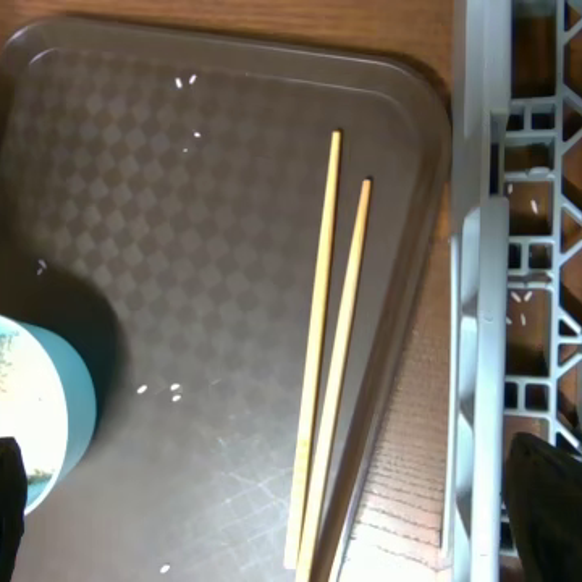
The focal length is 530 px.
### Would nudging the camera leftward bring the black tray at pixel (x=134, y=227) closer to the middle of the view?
Yes.

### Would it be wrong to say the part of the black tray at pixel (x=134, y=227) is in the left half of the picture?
No.

